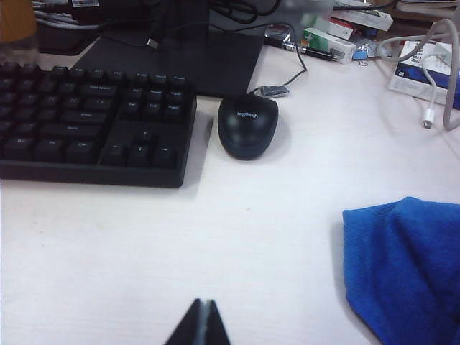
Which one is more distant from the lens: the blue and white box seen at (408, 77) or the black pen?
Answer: black pen
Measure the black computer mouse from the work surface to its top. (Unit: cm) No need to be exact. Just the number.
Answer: 3
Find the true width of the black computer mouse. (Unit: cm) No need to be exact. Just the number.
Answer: 6
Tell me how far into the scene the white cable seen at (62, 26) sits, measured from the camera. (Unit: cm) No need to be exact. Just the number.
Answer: 52
